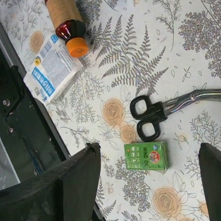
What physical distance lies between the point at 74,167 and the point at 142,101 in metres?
0.244

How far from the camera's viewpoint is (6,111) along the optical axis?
527 mm

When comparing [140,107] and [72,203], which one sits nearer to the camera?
[72,203]

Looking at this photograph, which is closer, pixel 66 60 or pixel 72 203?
pixel 72 203

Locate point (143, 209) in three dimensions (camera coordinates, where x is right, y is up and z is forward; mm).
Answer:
(46, -137, 339)

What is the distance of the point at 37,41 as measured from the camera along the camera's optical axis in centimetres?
48.0

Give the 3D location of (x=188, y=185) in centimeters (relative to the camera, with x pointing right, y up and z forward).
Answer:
(9.7, -9.4, 29.8)

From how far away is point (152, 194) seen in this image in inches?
12.96

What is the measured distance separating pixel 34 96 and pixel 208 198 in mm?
383

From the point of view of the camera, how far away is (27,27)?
1.632 feet

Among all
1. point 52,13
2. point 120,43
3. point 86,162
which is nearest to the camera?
point 86,162

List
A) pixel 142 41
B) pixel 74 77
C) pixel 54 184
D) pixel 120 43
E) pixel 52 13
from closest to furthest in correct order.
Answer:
pixel 54 184
pixel 142 41
pixel 120 43
pixel 52 13
pixel 74 77

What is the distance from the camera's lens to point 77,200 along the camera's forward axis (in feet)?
0.345

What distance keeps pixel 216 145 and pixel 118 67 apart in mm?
178

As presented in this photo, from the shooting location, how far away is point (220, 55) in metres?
0.274

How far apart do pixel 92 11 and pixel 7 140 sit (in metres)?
0.306

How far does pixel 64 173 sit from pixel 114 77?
11.13 inches

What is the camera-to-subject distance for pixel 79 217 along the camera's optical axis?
0.353 feet

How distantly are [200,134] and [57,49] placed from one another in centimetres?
26.5

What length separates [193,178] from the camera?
29.3 centimetres

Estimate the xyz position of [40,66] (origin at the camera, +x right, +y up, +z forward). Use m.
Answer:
(-0.114, 0.073, 0.442)

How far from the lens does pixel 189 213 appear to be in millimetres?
297
